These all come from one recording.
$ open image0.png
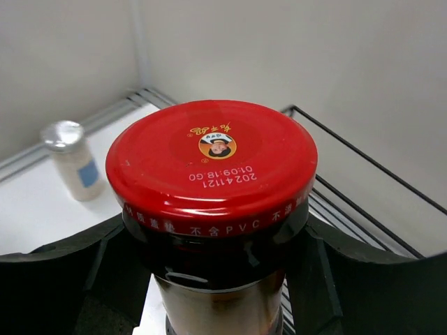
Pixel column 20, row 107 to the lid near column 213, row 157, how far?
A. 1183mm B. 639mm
B. 639mm
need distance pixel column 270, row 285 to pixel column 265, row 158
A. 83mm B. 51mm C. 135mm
B. 51mm
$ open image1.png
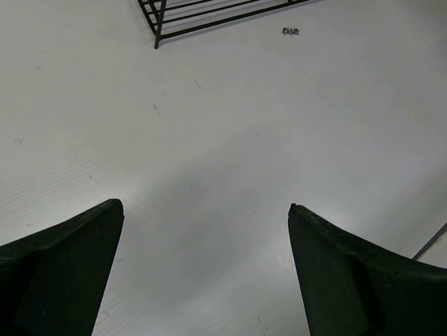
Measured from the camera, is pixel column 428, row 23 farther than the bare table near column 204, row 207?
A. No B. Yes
B. Yes
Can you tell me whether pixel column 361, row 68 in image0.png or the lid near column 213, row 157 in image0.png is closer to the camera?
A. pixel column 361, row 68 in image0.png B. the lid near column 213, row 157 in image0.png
B. the lid near column 213, row 157 in image0.png
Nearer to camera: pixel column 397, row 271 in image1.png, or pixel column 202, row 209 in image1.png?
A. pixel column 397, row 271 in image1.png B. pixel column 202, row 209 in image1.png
A. pixel column 397, row 271 in image1.png
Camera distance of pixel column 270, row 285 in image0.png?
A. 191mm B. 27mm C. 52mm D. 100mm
D. 100mm
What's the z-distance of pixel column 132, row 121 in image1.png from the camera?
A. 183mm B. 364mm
B. 364mm
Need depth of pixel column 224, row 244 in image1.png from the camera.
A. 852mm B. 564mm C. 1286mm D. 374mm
D. 374mm
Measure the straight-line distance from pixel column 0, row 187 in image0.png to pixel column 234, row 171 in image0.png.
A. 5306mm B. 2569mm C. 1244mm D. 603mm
D. 603mm
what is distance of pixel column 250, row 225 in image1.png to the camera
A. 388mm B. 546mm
A. 388mm
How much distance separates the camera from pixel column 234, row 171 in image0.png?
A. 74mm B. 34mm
A. 74mm
